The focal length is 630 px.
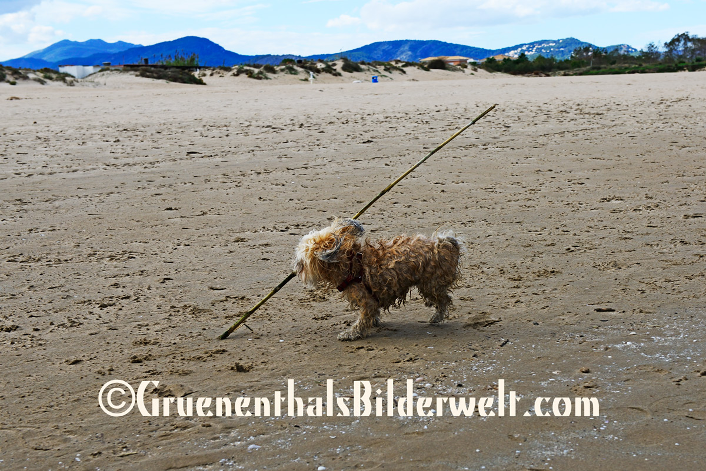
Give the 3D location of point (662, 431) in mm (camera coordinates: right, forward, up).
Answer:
(1452, 2938, -923)

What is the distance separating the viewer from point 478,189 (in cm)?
784

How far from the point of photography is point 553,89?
16.2 meters

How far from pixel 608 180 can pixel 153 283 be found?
5757mm

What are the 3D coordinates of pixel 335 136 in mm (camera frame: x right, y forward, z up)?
(-295, 10641, 1681)

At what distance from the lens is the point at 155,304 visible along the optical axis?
484 centimetres

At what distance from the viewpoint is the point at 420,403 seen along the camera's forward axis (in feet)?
10.8

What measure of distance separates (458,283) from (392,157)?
466 centimetres

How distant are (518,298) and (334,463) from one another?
2409 millimetres

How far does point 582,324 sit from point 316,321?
1.84 metres

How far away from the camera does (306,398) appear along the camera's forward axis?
11.1 ft

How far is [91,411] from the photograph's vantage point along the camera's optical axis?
335cm

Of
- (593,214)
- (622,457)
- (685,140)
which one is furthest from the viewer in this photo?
(685,140)

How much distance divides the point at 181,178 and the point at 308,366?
5524mm

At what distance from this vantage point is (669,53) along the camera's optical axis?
45.6 meters

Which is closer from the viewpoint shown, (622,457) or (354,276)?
(622,457)

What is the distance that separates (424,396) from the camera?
3.37 m

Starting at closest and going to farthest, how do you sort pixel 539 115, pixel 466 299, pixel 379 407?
pixel 379 407, pixel 466 299, pixel 539 115

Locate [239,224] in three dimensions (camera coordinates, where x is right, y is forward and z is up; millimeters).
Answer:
(-1230, 6797, 115)

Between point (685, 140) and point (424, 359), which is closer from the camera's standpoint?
point (424, 359)

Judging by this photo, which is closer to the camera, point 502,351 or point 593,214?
point 502,351

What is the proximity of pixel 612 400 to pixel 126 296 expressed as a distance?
3.63 m

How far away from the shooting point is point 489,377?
3.54 metres
